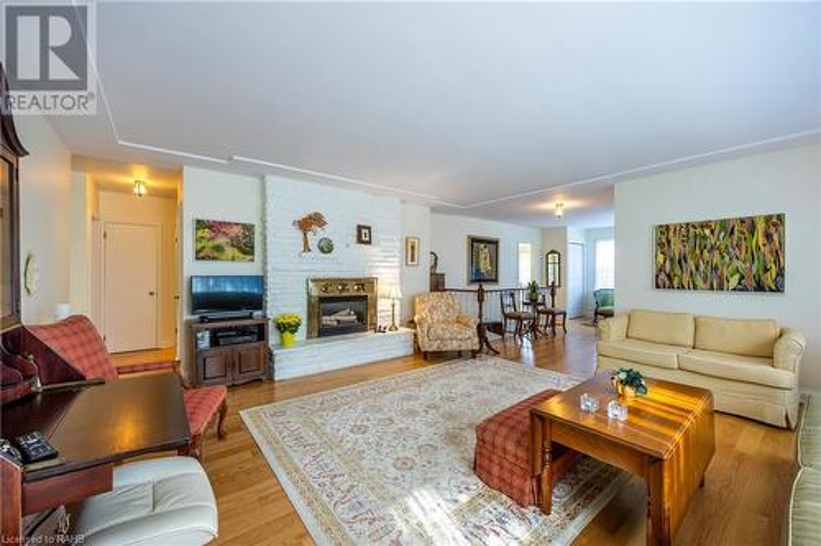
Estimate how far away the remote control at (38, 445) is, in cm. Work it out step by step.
Edges: (13, 440), (58, 455)
Physical size parallel to the image plane ≈ 14.9 cm
Size in pixels = √((58 - 13)² + (455 - 440)²) = 47 px
Focal length ≈ 350 px
Depth = focal length × physical size / size in pixels = 350 × 14.9 / 47 = 111.0 cm
